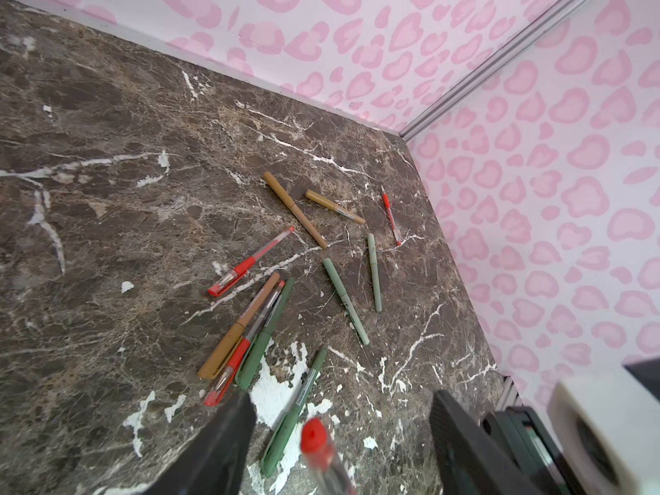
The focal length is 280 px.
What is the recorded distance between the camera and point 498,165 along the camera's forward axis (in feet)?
2.38

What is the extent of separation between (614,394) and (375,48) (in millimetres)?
616

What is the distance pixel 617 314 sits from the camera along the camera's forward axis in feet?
1.97

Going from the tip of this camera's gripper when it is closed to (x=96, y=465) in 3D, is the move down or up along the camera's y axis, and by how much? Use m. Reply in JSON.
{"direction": "down", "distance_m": 0.099}

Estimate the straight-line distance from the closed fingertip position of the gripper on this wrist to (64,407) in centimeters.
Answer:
23.5

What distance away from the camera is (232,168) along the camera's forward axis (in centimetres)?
38.3

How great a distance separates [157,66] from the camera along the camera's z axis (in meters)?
0.36

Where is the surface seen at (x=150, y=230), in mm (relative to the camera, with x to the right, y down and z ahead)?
(-183, -16, 290)

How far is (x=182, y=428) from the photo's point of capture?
0.820 feet

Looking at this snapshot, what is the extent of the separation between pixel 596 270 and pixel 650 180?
0.20m

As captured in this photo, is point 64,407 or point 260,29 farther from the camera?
point 260,29

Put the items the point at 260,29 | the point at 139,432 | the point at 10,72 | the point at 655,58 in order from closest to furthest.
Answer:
the point at 139,432 → the point at 10,72 → the point at 260,29 → the point at 655,58

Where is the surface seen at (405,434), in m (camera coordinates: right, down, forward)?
(0.116, 0.268, 0.421)

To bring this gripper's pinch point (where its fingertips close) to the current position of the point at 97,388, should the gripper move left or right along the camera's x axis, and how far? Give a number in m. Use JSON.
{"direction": "left", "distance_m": 0.185}

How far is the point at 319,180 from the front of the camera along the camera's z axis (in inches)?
19.51

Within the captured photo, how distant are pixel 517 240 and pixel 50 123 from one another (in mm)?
883

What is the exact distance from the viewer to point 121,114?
312mm

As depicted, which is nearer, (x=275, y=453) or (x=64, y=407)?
(x=64, y=407)

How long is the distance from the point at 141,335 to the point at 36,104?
0.22 meters

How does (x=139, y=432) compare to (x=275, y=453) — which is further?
(x=275, y=453)

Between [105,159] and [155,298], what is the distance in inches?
5.58

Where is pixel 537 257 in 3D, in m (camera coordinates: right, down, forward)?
(0.531, 0.024, 0.689)

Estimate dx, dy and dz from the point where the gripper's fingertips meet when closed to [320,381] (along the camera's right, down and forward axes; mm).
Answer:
(-14, 111, 263)

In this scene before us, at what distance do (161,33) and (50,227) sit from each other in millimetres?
301

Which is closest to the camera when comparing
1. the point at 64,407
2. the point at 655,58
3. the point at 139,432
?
the point at 64,407

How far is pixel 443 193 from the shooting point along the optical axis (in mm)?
828

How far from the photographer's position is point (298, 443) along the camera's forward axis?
1.026 feet
